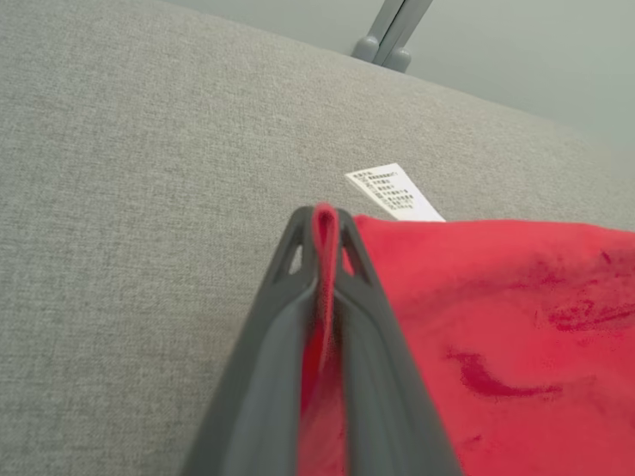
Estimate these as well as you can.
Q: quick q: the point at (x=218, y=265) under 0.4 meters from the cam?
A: Yes.
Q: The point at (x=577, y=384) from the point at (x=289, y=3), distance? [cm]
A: About 62.1 centimeters.
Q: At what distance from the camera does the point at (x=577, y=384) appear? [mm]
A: Approximately 209 millimeters.
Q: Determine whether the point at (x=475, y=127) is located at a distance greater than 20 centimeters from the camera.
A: Yes.
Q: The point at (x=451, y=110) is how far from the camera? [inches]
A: Depth: 14.2 inches.
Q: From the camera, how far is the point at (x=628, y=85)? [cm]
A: 81.6 centimeters from the camera.
